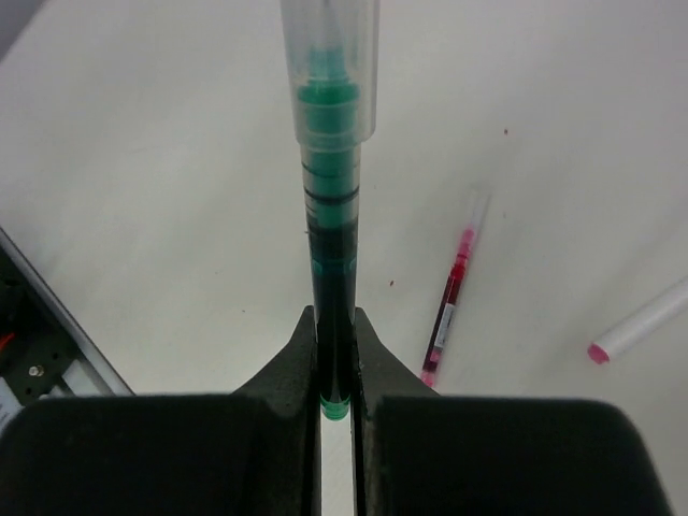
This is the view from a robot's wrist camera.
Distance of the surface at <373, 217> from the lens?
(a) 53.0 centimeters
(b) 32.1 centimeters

b

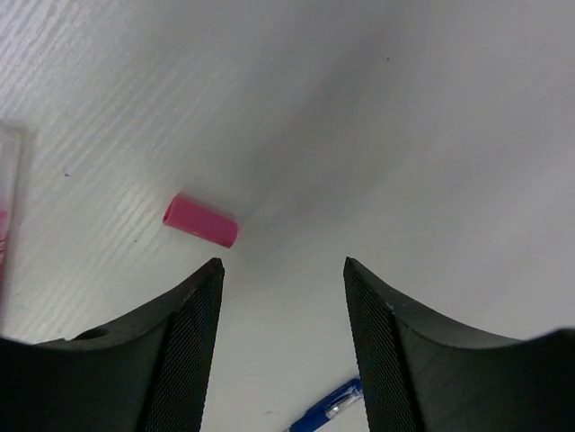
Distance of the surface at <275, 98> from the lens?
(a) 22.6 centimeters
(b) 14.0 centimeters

b

